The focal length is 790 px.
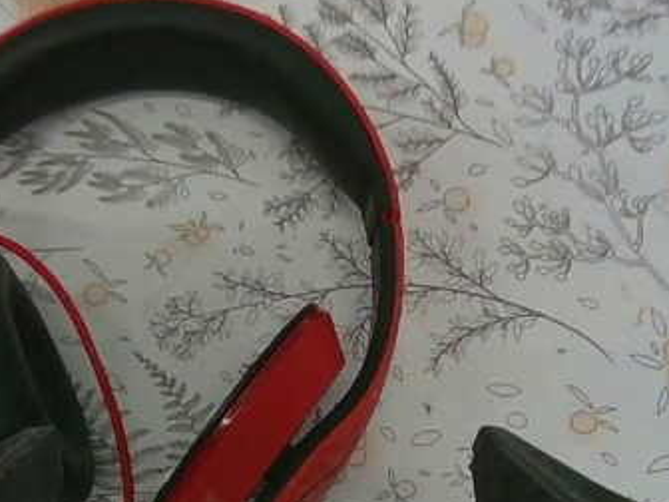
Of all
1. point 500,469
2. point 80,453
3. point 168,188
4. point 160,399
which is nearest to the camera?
point 500,469

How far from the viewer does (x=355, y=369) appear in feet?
0.90

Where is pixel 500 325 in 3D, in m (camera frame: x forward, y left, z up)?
(0.279, -0.058, -0.027)

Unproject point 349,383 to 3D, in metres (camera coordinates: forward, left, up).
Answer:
(0.272, -0.005, -0.046)

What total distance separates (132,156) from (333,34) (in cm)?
8.9

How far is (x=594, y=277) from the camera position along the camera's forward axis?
0.28 metres

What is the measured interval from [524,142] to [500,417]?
0.331 feet

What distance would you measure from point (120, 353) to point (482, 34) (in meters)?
0.18

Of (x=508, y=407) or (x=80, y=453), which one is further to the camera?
(x=508, y=407)

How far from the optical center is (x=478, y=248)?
28.7 centimetres

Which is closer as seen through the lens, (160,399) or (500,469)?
(500,469)

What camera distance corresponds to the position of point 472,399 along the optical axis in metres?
0.27

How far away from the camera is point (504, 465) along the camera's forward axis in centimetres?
12.8

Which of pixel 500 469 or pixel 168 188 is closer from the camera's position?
pixel 500 469

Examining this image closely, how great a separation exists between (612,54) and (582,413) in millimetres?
134

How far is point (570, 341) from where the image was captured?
0.910 ft

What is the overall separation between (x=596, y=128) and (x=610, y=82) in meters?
0.02

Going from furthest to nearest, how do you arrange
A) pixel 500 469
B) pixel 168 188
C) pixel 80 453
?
pixel 168 188 → pixel 80 453 → pixel 500 469

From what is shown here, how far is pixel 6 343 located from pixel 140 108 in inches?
5.08

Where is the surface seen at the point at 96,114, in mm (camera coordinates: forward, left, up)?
(300, 91, 52)

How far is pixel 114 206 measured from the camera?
0.29m

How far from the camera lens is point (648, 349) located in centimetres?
27.7

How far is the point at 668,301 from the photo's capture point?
0.28m
